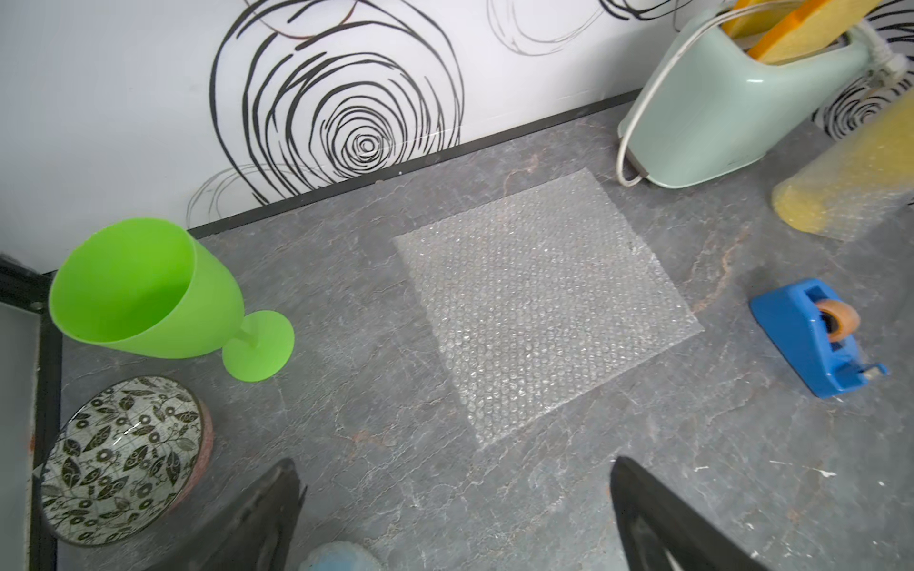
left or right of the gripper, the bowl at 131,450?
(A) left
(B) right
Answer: (A)
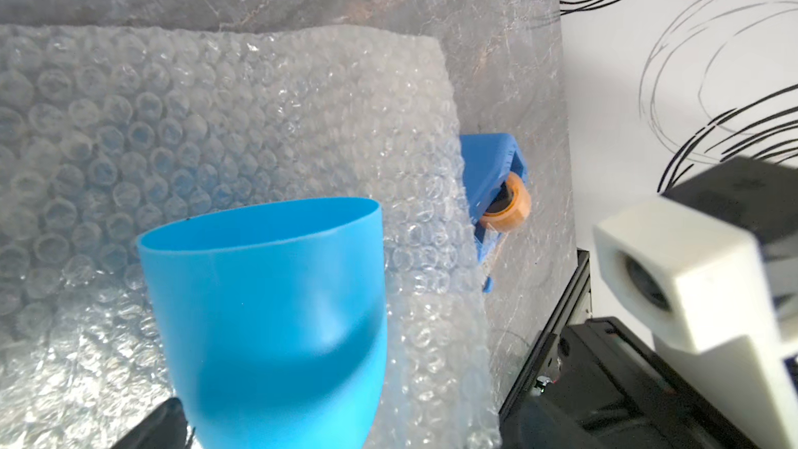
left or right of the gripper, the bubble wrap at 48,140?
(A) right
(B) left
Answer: (B)
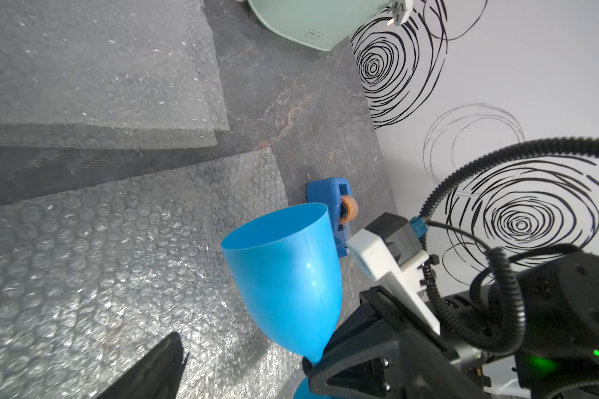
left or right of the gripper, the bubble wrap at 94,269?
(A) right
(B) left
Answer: (B)
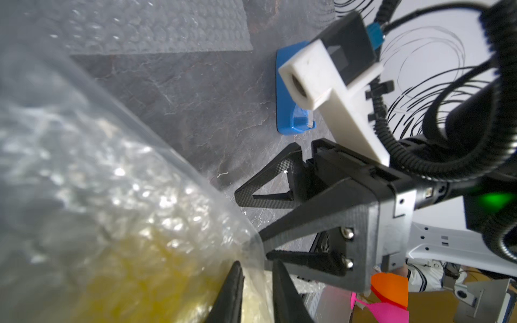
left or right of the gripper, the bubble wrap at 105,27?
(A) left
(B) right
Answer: (A)
